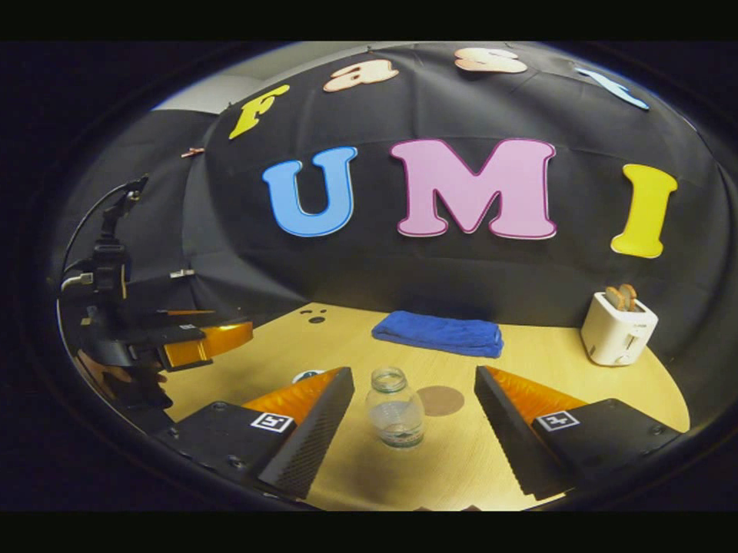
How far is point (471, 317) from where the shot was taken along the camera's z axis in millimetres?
697

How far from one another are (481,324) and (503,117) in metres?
0.670

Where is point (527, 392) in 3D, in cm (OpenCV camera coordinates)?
(7.4, 6.2, 9.1)

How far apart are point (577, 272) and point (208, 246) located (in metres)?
1.213

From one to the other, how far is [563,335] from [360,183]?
778 mm

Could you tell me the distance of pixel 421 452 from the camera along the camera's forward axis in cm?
29.6

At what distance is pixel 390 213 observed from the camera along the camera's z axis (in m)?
0.662

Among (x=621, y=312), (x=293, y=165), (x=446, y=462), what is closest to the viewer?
(x=446, y=462)

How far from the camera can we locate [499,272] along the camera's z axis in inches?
23.86

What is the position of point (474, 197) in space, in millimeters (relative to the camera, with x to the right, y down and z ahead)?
(249, -225, 553)

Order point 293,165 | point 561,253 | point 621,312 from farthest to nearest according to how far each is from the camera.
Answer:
point 293,165, point 561,253, point 621,312

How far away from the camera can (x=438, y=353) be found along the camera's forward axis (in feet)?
1.929

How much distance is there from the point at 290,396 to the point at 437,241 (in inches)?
23.71

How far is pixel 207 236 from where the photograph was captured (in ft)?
2.658

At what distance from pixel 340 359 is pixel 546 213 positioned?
2.200ft

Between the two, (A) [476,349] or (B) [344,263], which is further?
(B) [344,263]

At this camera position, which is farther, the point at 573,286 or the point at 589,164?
the point at 573,286

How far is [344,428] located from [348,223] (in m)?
0.593

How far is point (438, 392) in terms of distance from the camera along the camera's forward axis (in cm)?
44.9

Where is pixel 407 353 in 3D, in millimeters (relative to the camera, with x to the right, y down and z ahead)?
(94, 221, 610)

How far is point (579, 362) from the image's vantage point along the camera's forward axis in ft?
1.442

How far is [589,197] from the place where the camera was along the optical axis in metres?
0.424
